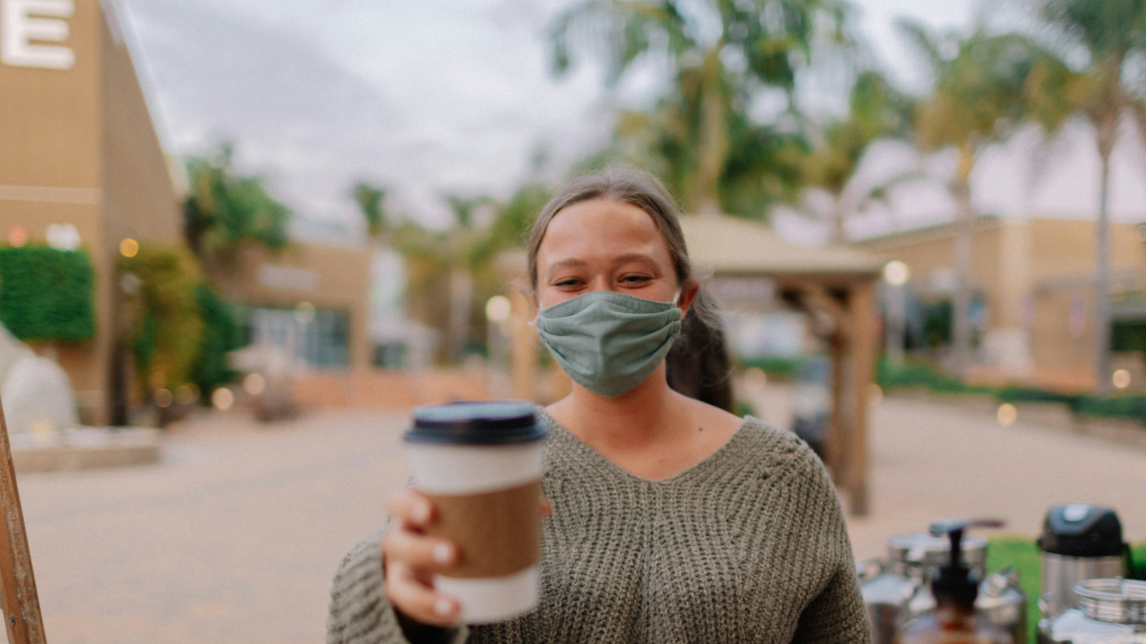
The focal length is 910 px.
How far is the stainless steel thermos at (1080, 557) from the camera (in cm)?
233.6
